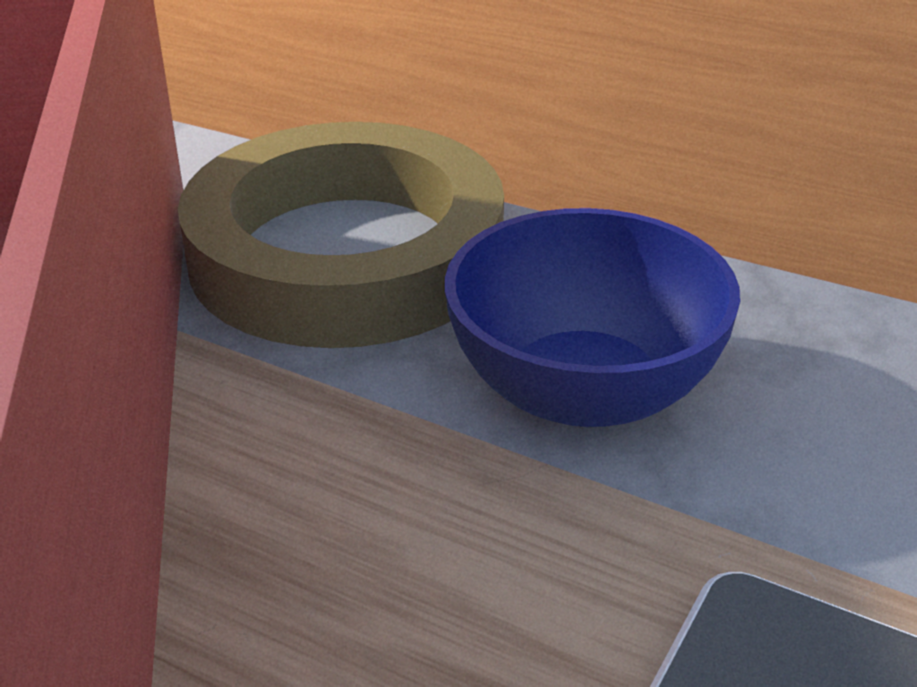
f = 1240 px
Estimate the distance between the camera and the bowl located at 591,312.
approx. 39.4 centimetres

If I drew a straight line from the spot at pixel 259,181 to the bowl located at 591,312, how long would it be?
approx. 13.3 centimetres

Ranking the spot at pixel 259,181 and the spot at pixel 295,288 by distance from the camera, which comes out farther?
the spot at pixel 259,181

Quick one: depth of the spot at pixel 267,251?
approx. 39.5 centimetres

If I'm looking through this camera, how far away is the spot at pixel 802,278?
approx. 42.4 centimetres

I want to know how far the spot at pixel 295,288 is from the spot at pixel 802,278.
approx. 17.3 centimetres

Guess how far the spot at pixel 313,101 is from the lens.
approx. 74.8 centimetres

